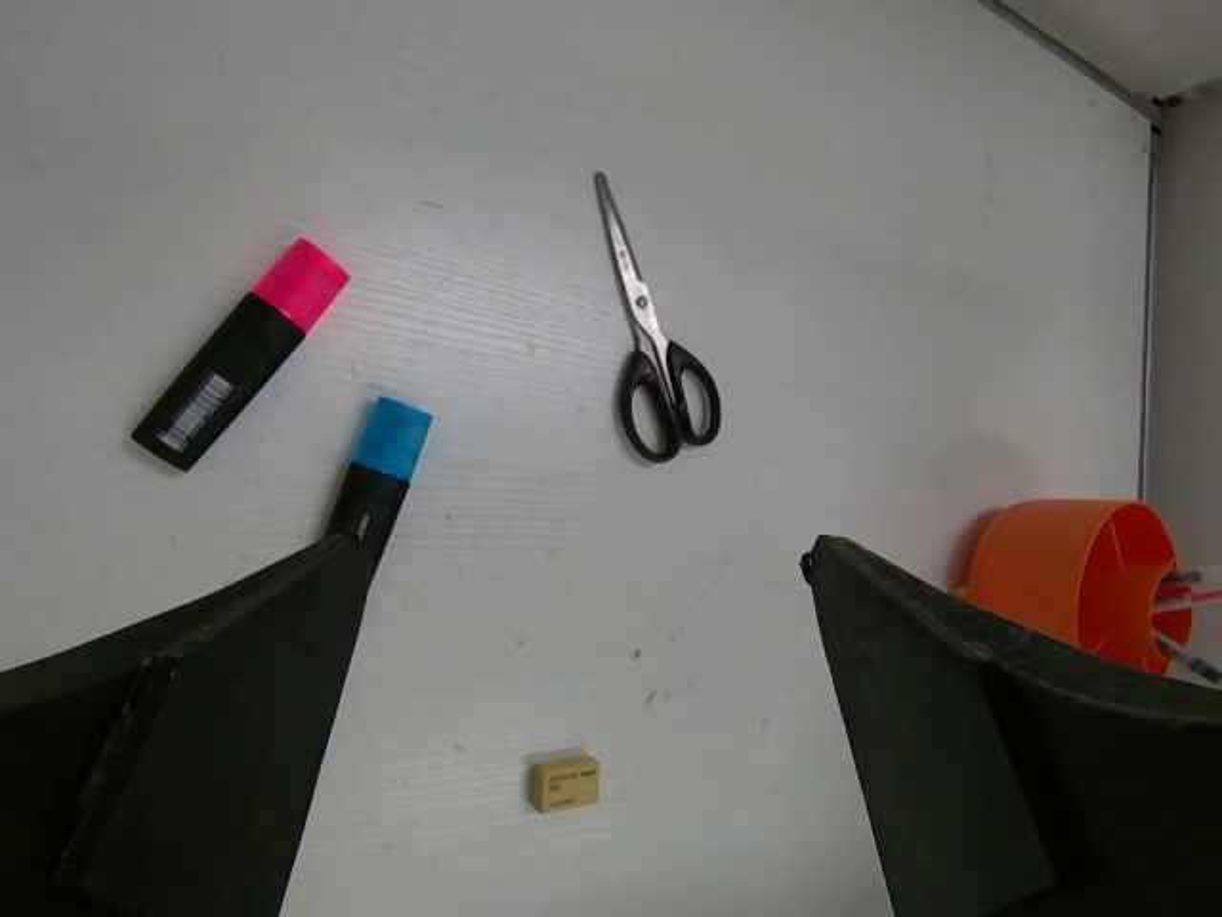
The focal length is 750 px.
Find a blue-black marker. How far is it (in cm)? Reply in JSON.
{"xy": [375, 486], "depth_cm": 32.0}
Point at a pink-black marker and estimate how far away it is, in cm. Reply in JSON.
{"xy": [273, 316], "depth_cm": 29.8}
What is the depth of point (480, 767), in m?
0.361
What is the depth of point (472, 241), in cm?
35.9
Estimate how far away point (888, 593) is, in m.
0.111
